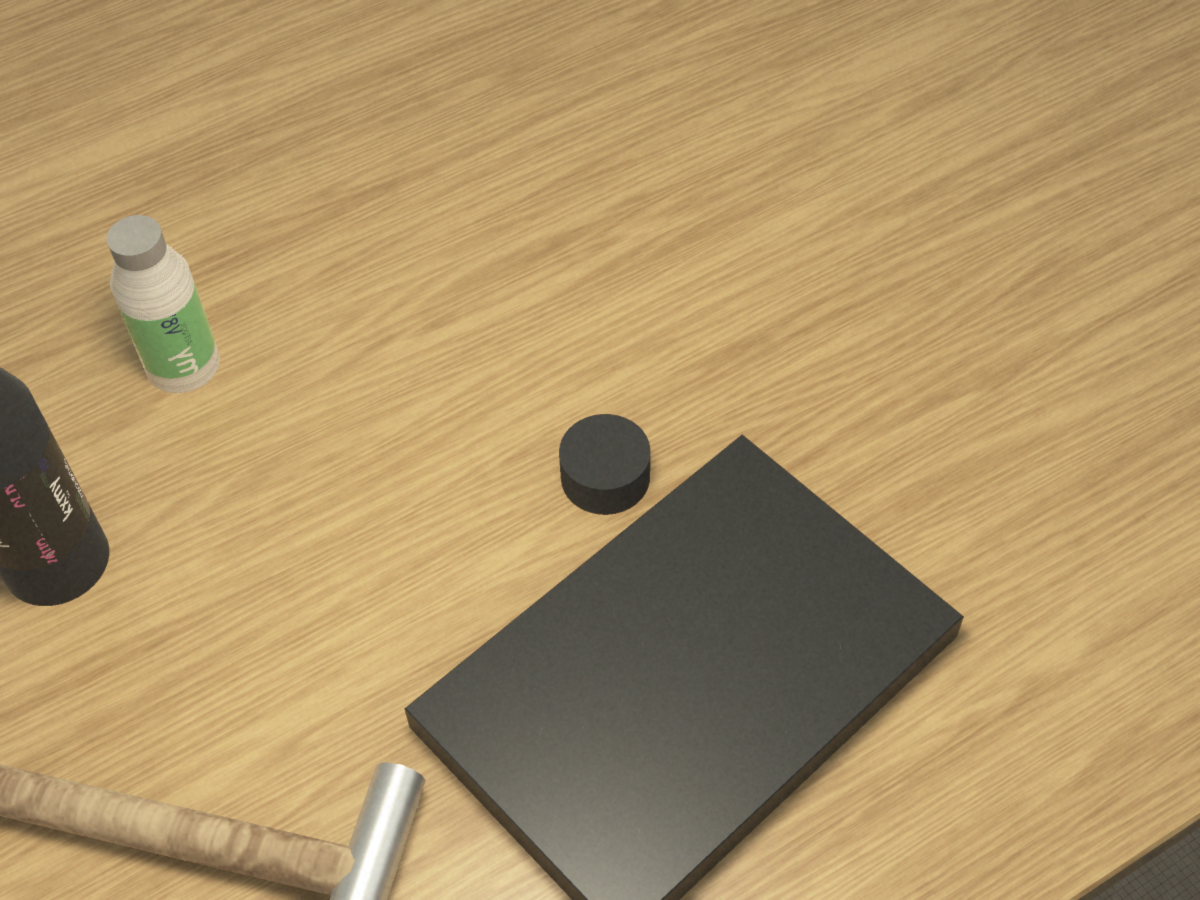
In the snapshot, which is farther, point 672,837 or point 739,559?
point 739,559

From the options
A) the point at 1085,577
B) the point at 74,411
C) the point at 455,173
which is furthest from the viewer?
the point at 455,173

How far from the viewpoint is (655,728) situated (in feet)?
2.681

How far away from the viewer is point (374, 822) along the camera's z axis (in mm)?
790

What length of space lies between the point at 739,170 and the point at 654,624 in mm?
361

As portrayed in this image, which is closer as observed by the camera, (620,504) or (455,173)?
(620,504)

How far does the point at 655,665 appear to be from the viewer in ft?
2.747

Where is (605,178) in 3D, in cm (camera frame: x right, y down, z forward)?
(0.4, -18.1, 106.9)

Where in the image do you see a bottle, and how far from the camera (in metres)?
(161, 307), 0.911 metres

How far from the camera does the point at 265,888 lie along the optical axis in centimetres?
79.9

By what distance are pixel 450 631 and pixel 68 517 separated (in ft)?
0.694

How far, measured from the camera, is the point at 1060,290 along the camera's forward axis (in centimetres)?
100.7

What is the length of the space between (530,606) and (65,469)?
0.834 feet

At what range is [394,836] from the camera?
0.790 metres

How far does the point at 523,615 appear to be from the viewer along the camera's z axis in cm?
85.6

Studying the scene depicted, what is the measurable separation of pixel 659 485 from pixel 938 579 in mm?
166

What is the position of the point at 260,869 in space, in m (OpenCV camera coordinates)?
(-0.166, 0.205, 0.785)

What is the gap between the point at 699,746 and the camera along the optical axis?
31.94 inches
